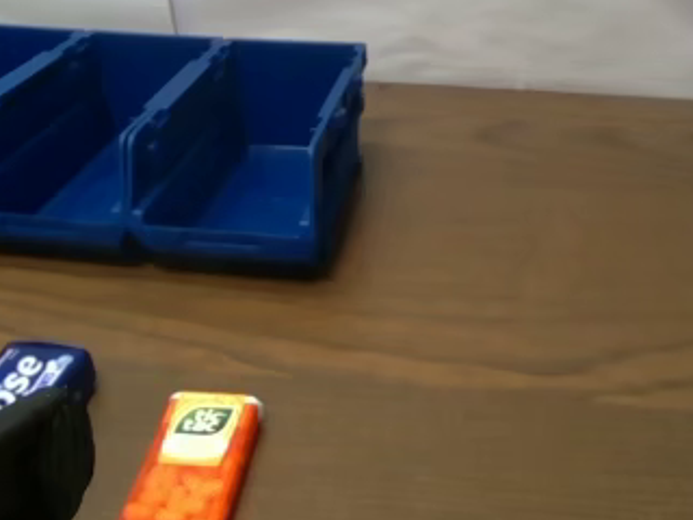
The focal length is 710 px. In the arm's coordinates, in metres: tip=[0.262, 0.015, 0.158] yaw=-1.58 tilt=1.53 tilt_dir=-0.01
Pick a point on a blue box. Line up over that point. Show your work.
Blue box: pixel (48, 137)
Spot straight below the gripper: below the image
Offset right in the image ≈ -0.237 m
Offset up in the image ≈ 0.312 m
Image right, in the arm's axes = (cos(yaw), sin(yaw)) = (cos(-1.58), sin(-1.58)) = (-0.009, -1.000)
Image up, in the arm's axes = (-sin(yaw), cos(yaw)) = (1.000, -0.009)
Move = offset right * image right + offset up * image up = -0.237 * (-0.009, -1.000) + 0.312 * (1.000, -0.009) = (0.314, 0.234) m
Target = tip + move = (0.262, 0.015) + (0.314, 0.234) = (0.576, 0.249) m
Length of the move = sqrt(0.314^2 + 0.234^2) = 0.392 m
Lined up already (within 0.02 m)? 0.392 >= 0.02, so no
